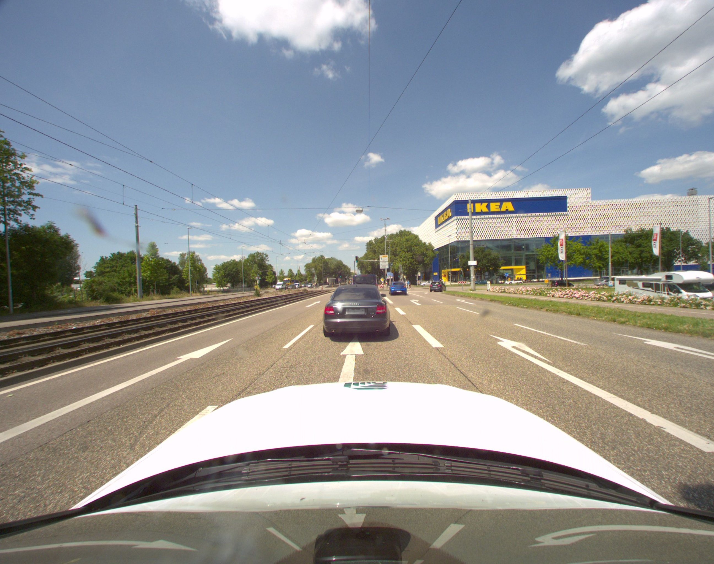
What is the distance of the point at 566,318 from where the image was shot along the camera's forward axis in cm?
990

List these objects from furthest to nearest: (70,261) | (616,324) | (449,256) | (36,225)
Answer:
1. (449,256)
2. (70,261)
3. (36,225)
4. (616,324)

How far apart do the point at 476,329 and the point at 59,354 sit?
37.3 feet

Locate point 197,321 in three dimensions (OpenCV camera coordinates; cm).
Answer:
(-783, 192, 1275)

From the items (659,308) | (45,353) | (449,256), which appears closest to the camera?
(45,353)

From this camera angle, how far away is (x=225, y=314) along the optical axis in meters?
15.8

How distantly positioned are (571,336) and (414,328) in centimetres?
401

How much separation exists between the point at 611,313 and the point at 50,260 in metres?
38.9

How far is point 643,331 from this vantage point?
24.5 ft

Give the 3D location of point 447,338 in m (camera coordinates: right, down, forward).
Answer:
(2.20, 1.47, 6.86)

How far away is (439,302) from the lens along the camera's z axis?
17.7m

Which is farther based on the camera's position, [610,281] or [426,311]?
[610,281]

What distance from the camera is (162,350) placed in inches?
246

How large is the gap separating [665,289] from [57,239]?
2077 inches

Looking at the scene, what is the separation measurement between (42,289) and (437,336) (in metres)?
33.5

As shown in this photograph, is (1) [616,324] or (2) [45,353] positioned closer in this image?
(2) [45,353]

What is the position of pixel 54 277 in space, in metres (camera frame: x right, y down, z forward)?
(-27.40, -0.28, 23.83)

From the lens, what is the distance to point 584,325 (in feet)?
28.1

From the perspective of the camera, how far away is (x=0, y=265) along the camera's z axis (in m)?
22.0

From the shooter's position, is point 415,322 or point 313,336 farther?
point 415,322

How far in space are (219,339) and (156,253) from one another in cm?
4141

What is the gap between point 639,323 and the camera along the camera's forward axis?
27.0 ft

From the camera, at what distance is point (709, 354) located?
5.17 meters
